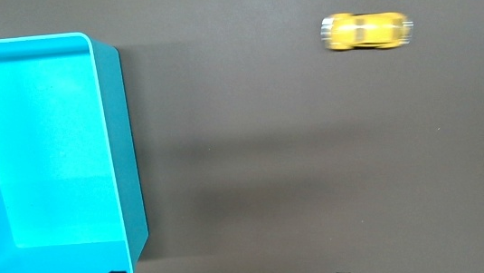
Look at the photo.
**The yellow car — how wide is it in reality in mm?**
Somewhere near 43 millimetres.

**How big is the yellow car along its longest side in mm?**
That's around 127 millimetres.

